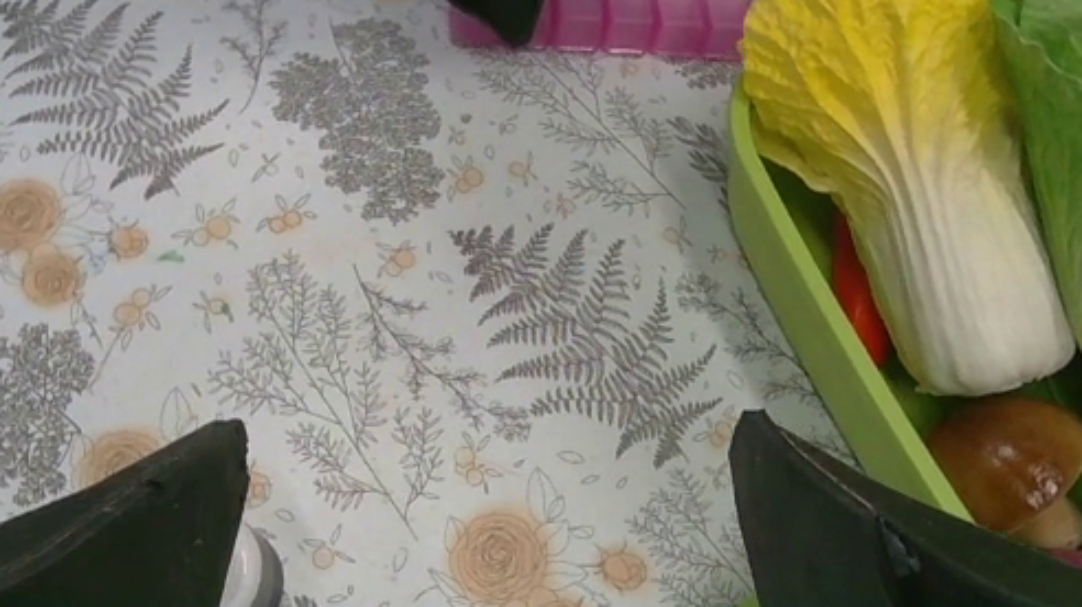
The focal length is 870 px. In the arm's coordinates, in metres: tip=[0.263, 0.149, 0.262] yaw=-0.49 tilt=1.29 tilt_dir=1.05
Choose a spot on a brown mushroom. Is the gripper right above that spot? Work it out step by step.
Brown mushroom: at (1012, 451)
Where the gripper would land: (440, 603)
Error right in the image ≈ 0.227 m
Error up in the image ≈ 0.053 m
Image right, in the arm's axes = (cos(yaw), sin(yaw)) = (cos(-0.49), sin(-0.49)) = (0.882, -0.471)
Image up, in the arm's axes = (-sin(yaw), cos(yaw)) = (0.471, 0.882)
Move = error right × image right + error up × image up = 0.227 × (0.882, -0.471) + 0.053 × (0.471, 0.882) = (0.225, -0.060) m
Target = tip + move = (0.263, 0.149) + (0.225, -0.060) = (0.488, 0.089) m
Distance to move = √(0.225² + (-0.060)²) = 0.233 m
Lined up (within 0.02 m)? 0.233 ≥ 0.02, so no
